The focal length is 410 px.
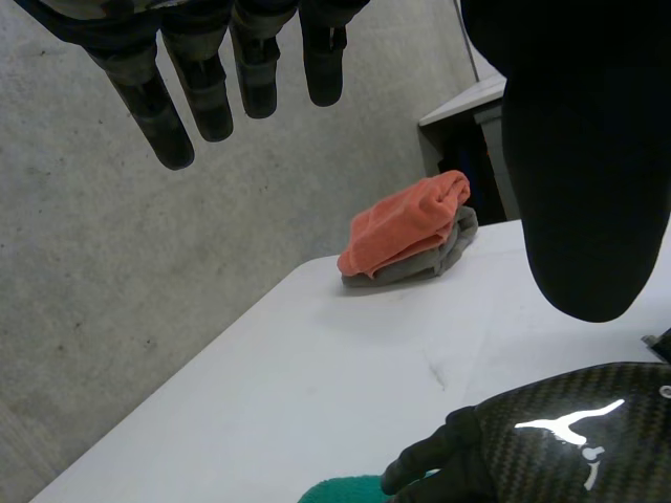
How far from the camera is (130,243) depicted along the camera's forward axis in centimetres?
71.6

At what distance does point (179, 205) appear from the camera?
0.803m

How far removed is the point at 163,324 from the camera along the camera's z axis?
743mm

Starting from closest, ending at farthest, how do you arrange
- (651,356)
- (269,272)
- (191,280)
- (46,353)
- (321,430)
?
(651,356)
(321,430)
(46,353)
(191,280)
(269,272)

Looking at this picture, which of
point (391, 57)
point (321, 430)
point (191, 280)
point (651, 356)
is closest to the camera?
point (651, 356)

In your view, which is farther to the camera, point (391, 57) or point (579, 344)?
point (391, 57)

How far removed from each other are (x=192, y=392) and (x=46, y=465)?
0.212 metres

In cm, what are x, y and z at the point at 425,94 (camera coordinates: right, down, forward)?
(40.2, -72.9, 186.3)

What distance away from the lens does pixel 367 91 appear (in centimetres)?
144.5

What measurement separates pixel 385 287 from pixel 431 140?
1.324m

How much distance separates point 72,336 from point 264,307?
13.73 inches

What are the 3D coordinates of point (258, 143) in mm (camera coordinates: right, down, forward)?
(-189, -271, 994)

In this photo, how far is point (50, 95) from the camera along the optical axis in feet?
2.119

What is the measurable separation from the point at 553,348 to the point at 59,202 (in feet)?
2.330

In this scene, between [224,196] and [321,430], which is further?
[224,196]

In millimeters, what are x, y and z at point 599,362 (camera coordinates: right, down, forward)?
(240, 98, 373)

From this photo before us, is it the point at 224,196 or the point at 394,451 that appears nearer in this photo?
the point at 394,451

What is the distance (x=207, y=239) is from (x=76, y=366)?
326mm

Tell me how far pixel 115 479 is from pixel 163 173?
51.8 centimetres

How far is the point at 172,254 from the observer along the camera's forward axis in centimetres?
77.7

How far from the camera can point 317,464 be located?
0.399m

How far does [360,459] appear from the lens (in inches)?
15.12

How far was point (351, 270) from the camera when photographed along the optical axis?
694 millimetres
